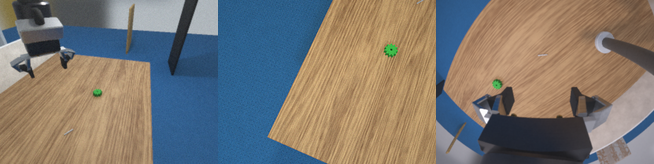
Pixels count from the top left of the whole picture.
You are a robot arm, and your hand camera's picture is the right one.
**Does reaching the gear mean moving the hand left or right?**
left

**From the tips of the fingers, how far forward along the approach axis is the gear in centimeters? Leave out the unit.**
27.2

